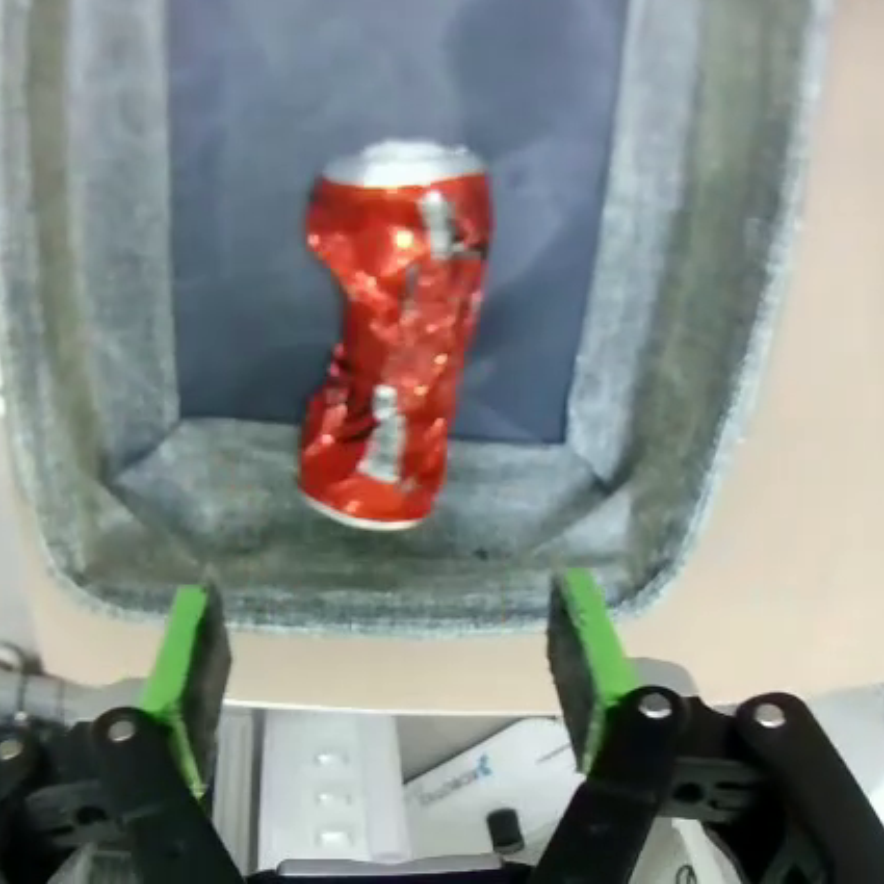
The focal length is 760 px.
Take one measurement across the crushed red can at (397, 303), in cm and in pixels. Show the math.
Physical span ≈ 12.9 cm
Edge pixels: (389, 529), (403, 143)
Span in the image = sqrt((403 - 389)^2 + (529 - 143)^2) = 386 px
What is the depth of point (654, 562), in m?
0.258
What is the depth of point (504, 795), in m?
1.664
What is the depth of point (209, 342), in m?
0.280
